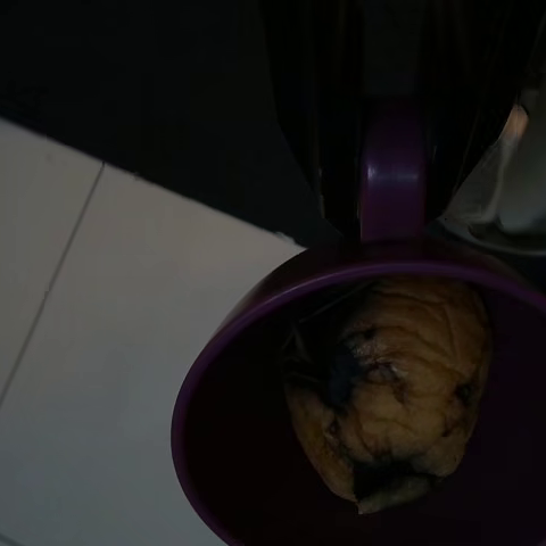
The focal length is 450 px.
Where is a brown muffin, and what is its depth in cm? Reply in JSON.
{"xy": [385, 391], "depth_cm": 10.2}
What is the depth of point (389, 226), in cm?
9.0
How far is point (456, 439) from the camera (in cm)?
10.6
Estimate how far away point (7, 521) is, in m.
0.679
